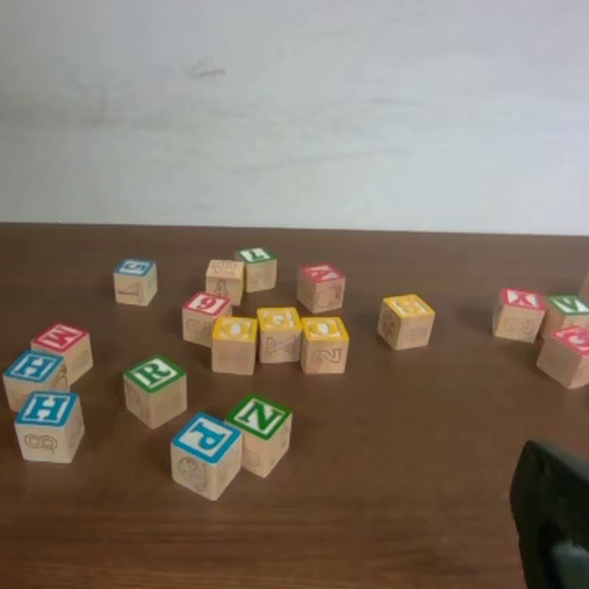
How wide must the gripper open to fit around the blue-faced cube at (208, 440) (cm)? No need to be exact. approx. 4 cm
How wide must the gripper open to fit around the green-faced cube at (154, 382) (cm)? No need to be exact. approx. 4 cm
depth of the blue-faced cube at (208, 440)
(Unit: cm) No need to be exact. approx. 29 cm
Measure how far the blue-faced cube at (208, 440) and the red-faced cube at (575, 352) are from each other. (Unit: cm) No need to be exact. approx. 27 cm
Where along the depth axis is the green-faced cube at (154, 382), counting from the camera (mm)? approx. 334 mm
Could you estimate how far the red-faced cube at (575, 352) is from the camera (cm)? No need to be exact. approx. 37 cm
